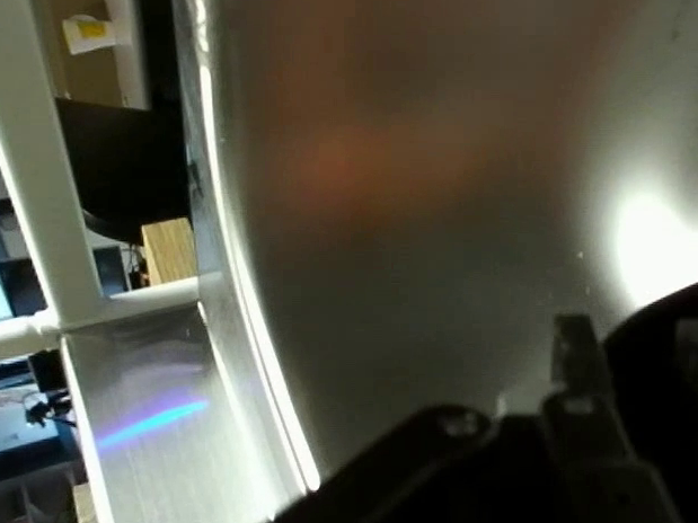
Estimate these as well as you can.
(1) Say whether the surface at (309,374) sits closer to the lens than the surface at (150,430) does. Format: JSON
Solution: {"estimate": true}
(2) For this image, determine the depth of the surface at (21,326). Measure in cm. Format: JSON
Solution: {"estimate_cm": 40.8}
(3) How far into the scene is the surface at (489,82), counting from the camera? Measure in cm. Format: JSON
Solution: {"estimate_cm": 26.7}
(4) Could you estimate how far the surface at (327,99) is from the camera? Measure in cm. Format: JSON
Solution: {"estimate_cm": 25.8}
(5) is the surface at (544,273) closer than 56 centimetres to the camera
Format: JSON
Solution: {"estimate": true}
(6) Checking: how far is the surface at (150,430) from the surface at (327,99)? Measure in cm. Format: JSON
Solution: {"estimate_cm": 19.2}
